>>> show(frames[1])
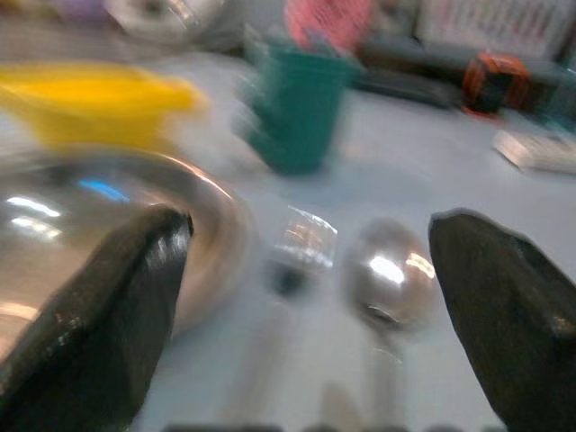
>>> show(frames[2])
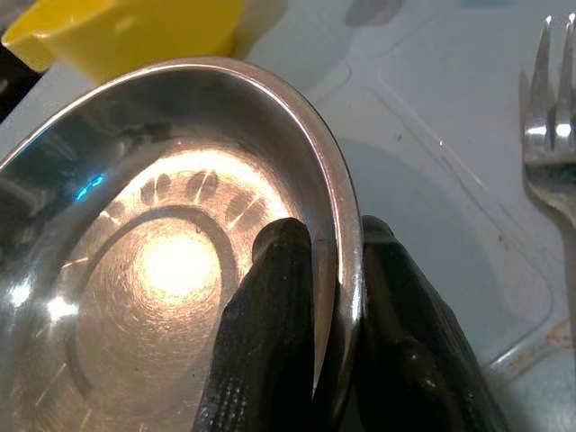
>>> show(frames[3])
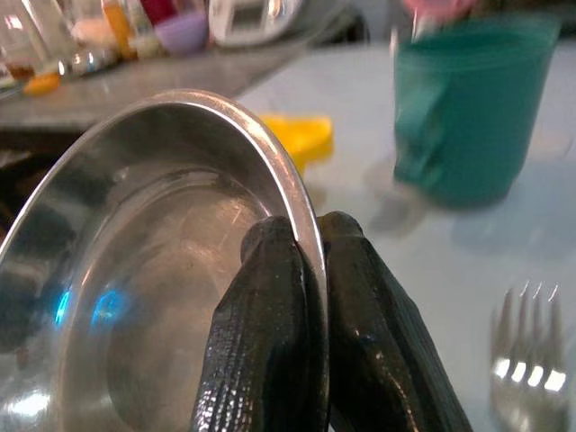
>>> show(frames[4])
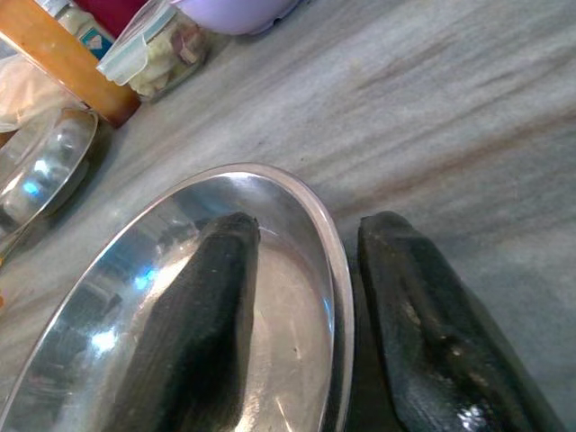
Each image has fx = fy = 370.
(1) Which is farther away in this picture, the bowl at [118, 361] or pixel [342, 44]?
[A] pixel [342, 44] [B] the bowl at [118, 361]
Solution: [A]
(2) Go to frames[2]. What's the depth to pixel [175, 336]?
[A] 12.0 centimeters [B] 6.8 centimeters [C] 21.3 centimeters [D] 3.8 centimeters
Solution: [A]
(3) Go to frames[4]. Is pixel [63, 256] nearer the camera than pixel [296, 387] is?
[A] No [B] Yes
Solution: [A]
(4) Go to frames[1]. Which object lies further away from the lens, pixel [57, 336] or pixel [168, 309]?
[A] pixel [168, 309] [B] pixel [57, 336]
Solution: [A]
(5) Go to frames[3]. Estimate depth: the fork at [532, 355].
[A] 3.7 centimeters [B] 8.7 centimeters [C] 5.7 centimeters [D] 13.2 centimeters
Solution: [D]
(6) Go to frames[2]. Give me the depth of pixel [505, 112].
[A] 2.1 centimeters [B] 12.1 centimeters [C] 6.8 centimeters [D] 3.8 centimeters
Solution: [B]
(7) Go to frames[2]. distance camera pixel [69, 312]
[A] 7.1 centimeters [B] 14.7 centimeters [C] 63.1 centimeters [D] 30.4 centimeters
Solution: [B]
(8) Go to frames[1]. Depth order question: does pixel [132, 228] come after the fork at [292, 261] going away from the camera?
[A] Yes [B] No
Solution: [B]
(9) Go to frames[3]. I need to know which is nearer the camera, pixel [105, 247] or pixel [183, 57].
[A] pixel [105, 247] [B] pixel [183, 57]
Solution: [A]
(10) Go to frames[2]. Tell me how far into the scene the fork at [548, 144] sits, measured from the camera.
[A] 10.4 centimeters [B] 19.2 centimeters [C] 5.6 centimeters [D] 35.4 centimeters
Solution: [A]
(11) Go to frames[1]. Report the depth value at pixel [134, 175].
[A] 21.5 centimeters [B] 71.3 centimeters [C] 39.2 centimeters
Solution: [A]
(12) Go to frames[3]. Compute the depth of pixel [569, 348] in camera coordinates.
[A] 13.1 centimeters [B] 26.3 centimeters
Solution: [A]
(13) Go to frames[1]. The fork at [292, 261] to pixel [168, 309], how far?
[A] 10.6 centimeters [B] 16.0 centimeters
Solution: [A]
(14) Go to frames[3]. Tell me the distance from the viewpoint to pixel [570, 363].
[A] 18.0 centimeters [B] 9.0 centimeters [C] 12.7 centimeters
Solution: [C]
